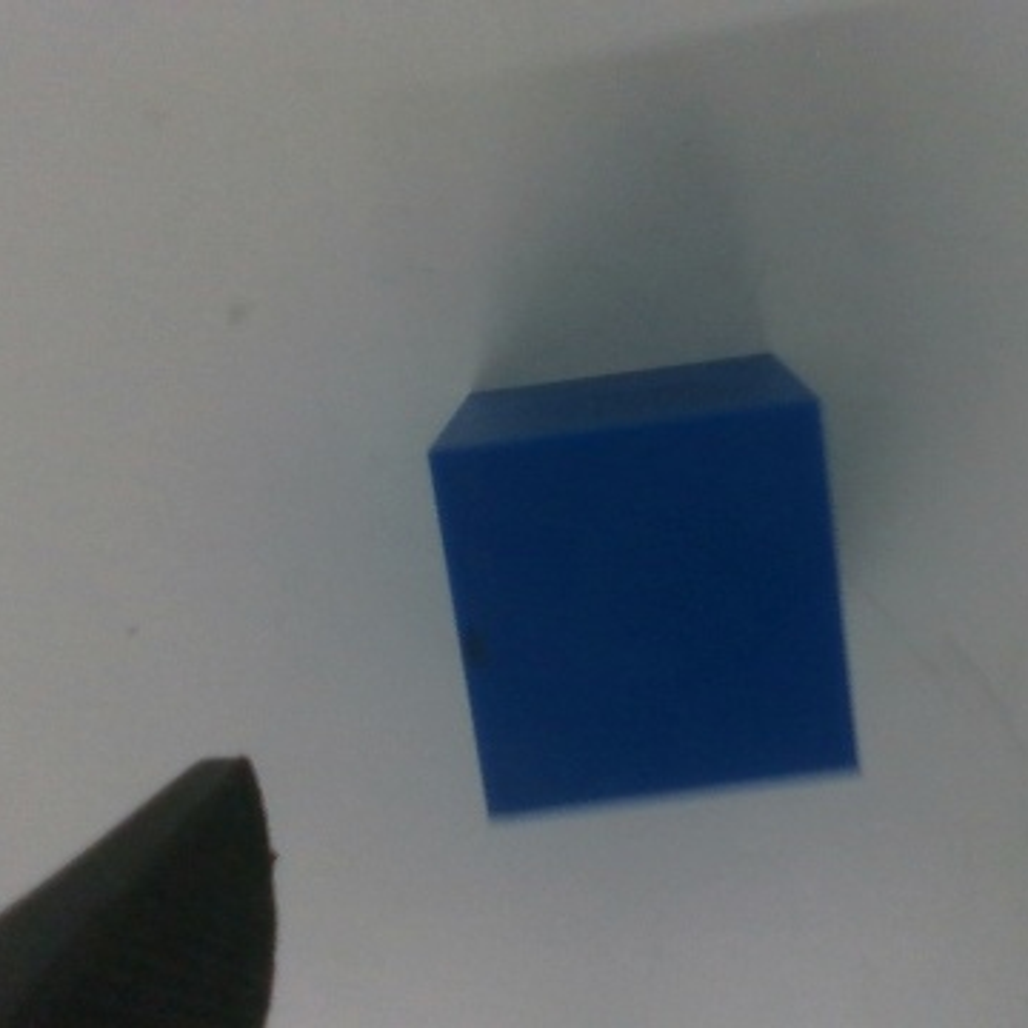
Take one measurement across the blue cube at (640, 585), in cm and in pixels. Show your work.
Physical span ≈ 4.8 cm
Opposite edges: (456, 610), (835, 559)
Span in the image = √((835 - 456)² + (610 - 559)²) = 382 px
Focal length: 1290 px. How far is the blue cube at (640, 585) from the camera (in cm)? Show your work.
Distance from the camera = focal length · physical span / span in the image = 1290 · 4.8 / 382 = 16.2 cm
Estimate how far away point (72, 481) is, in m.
0.212
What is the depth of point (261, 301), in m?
0.206
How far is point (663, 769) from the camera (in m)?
0.167
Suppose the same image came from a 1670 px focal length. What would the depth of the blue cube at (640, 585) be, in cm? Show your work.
Distance from the camera = focal length · physical span / span in the image = 1670 · 4.8 / 382 = 21.0 cm
